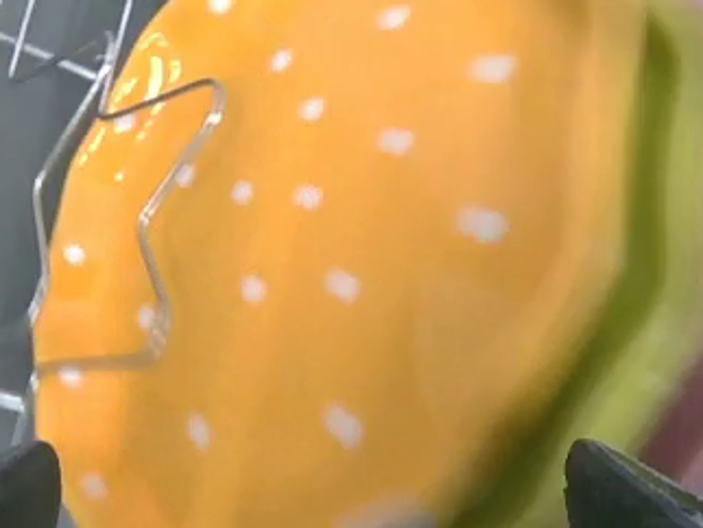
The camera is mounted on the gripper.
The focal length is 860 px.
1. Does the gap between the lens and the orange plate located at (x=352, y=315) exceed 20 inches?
no
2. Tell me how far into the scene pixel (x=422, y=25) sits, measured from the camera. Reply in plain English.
About 7.7 inches.
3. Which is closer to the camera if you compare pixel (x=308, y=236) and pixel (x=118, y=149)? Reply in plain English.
The closer one is pixel (x=308, y=236).
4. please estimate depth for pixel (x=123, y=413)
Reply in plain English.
About 8.4 inches from the camera.
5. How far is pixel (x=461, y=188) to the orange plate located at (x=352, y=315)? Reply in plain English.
Roughly 1.4 inches.
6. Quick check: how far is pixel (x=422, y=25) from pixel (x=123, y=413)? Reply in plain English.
4.7 inches or so.
